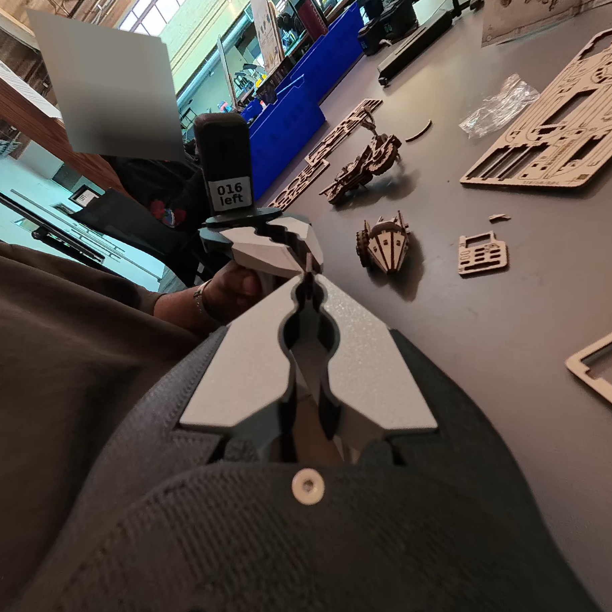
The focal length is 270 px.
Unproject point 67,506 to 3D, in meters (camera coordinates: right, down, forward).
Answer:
(-0.152, 0.128, 0.179)

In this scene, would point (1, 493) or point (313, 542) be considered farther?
point (1, 493)

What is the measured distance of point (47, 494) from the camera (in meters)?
0.18

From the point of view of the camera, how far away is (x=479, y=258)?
0.605ft

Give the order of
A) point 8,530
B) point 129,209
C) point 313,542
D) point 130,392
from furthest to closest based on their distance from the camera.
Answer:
point 129,209, point 130,392, point 8,530, point 313,542

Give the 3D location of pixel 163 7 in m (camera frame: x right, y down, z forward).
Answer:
(-2.439, -5.140, 4.560)

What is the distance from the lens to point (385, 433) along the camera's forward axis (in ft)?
0.21

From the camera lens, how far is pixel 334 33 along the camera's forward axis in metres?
0.76

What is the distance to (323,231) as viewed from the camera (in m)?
0.36

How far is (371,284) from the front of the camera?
9.74 inches

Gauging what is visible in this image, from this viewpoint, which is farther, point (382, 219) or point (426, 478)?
point (382, 219)

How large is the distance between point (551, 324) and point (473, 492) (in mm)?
133

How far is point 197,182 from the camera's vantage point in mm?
1132

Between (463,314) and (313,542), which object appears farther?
(463,314)

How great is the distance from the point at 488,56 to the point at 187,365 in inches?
18.62

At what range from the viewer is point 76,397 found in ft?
0.73

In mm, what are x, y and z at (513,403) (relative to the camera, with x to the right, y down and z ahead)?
(104, 48, 134)

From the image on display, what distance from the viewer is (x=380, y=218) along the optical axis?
287mm

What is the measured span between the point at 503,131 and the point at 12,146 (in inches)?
268.39

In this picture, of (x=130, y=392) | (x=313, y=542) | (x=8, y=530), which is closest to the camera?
(x=313, y=542)

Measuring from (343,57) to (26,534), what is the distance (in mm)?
1131

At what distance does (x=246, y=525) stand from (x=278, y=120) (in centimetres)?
73.4

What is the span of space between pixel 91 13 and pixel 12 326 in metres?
6.63
